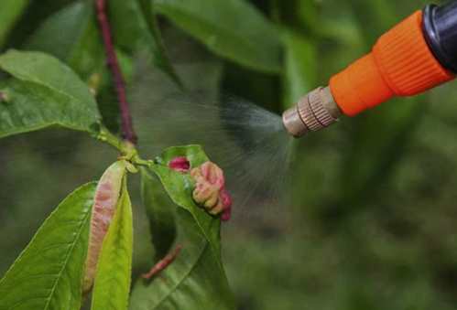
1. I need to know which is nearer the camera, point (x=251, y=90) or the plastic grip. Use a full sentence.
Of the plastic grip and point (x=251, y=90), the one nearer the lens is the plastic grip.
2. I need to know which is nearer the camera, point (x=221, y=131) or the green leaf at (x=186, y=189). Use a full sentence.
Of the green leaf at (x=186, y=189) and point (x=221, y=131), the one nearer the lens is the green leaf at (x=186, y=189).
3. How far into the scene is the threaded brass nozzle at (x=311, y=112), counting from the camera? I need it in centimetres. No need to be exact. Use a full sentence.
The z-distance from the camera to the threaded brass nozzle at (x=311, y=112) is 43 centimetres.
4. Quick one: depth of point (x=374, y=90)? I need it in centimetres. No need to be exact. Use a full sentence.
In this image, the depth of point (x=374, y=90) is roughly 42 centimetres.
